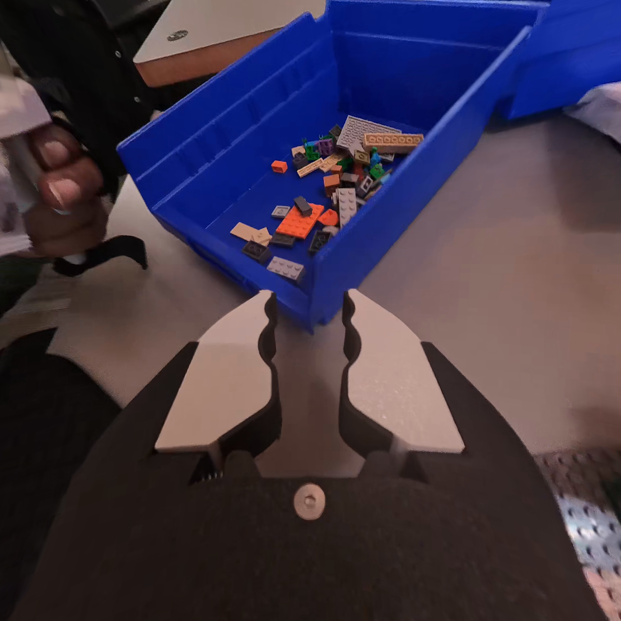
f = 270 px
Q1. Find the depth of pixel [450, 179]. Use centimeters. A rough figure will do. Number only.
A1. 28

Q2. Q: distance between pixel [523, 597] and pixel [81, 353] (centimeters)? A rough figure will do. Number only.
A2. 33

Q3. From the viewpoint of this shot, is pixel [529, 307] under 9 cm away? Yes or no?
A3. no

